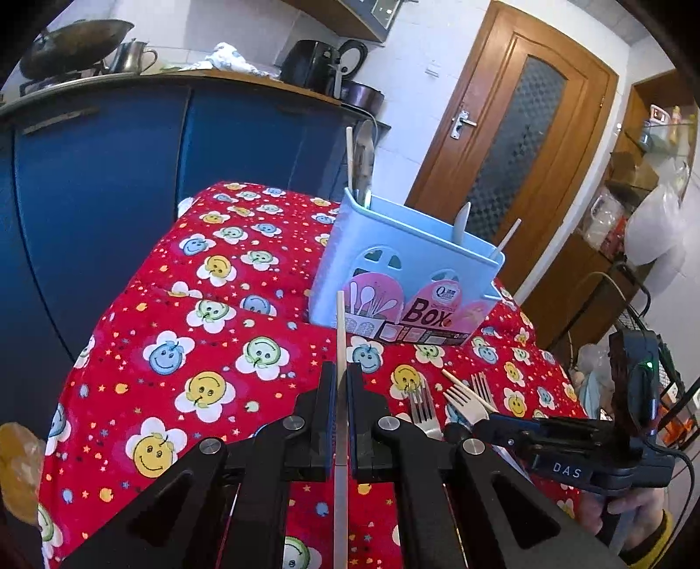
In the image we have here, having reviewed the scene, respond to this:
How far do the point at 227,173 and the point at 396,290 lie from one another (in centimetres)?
62.5

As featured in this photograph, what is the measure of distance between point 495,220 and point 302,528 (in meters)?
1.597

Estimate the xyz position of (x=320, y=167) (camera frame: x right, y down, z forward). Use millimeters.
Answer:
(-100, -549, 1029)

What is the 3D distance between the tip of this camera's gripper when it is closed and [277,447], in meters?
0.066

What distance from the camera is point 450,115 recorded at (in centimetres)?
112.8

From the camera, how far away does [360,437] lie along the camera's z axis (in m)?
0.073

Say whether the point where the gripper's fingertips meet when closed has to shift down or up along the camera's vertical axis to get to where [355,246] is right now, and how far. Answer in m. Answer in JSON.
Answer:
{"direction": "up", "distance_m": 0.075}

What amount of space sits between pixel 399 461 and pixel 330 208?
0.455 metres

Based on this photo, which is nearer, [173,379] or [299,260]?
[173,379]

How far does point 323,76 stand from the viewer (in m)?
0.866

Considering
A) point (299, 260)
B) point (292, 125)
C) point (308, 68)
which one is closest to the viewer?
point (299, 260)

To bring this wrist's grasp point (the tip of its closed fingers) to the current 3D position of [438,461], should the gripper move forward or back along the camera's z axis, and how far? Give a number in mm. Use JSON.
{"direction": "back", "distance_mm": 71}

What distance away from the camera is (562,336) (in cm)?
53.8

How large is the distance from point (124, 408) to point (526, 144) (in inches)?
66.74

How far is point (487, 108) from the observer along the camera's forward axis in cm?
101.1

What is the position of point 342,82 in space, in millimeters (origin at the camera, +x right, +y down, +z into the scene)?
(-6, -1124, 1070)

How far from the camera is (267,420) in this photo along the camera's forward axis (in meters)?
0.157

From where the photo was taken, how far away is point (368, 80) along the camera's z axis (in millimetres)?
1209

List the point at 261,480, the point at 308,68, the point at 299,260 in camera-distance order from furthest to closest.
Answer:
the point at 308,68
the point at 299,260
the point at 261,480

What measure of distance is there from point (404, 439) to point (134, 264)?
2.203 ft

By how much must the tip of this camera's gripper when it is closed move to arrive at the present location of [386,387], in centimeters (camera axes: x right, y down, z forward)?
(3.4, 3.7, 8.0)

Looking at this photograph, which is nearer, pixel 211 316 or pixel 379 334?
pixel 211 316

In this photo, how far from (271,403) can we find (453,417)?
0.499ft

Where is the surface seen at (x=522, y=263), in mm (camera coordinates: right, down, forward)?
(1054, -213, 1335)

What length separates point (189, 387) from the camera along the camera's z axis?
6.01 inches

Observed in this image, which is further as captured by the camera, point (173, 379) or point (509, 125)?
point (509, 125)

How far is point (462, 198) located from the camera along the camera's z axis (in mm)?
1330
